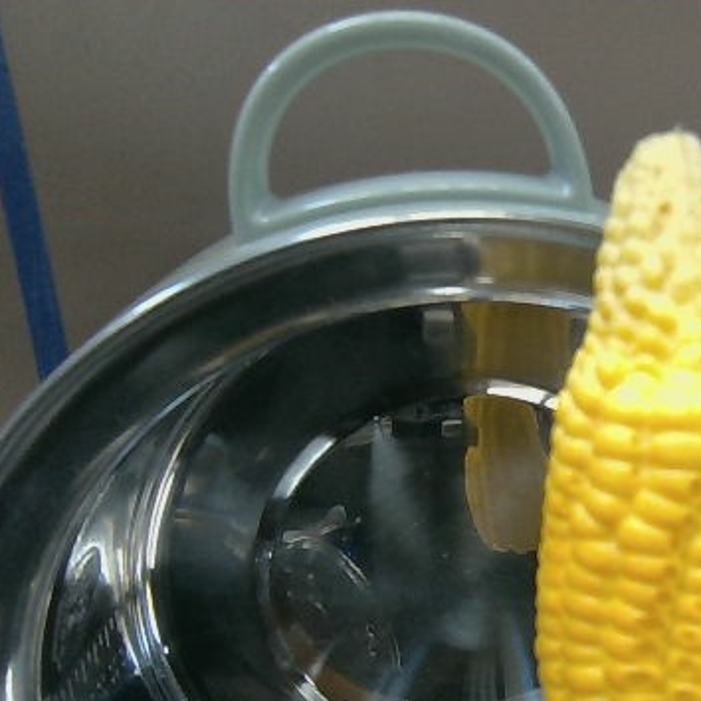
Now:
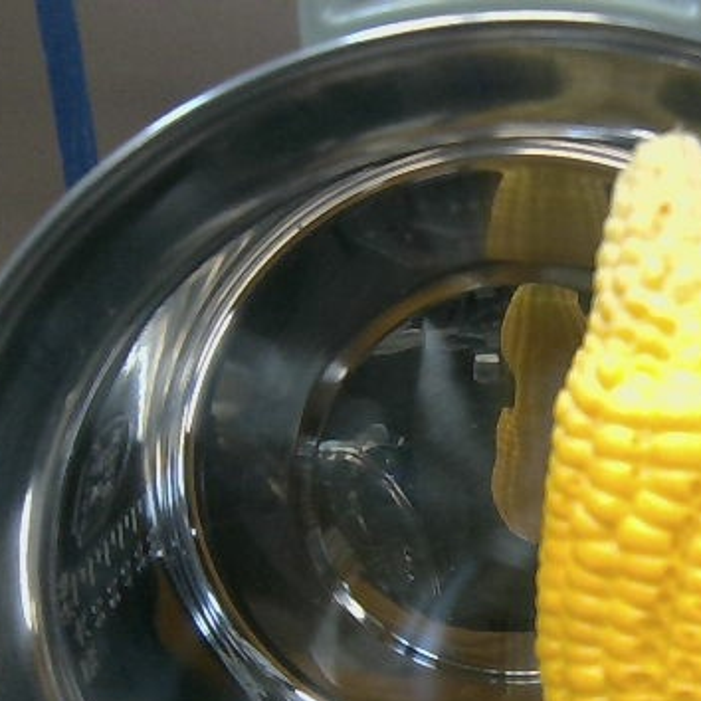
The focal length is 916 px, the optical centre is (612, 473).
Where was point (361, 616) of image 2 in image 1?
out of view
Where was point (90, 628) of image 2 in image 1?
out of view
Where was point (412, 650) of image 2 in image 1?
out of view
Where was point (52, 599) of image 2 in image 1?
out of view
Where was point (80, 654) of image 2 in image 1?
out of view
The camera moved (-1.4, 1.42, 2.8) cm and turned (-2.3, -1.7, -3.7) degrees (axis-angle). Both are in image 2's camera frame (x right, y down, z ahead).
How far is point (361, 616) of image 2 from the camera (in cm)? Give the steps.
In image 1: out of view, so can't triangulate
Estimated depth: about 28.6 cm
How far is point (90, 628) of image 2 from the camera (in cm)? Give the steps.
In image 1: out of view, so can't triangulate
Estimated depth: about 19.9 cm
